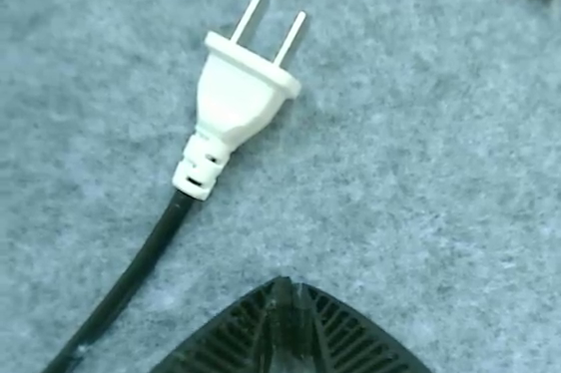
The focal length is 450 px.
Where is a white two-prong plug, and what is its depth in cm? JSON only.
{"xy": [243, 87], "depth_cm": 10.9}
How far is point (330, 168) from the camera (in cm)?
12.1
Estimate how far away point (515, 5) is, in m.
0.124
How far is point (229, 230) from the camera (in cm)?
12.0
